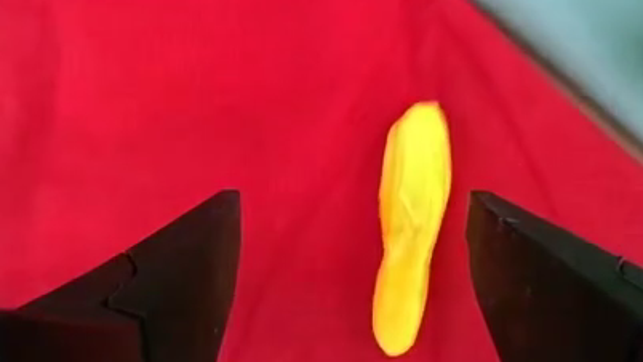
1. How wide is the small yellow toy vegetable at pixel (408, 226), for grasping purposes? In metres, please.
0.015 m.
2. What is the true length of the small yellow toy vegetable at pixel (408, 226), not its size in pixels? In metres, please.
0.066 m.
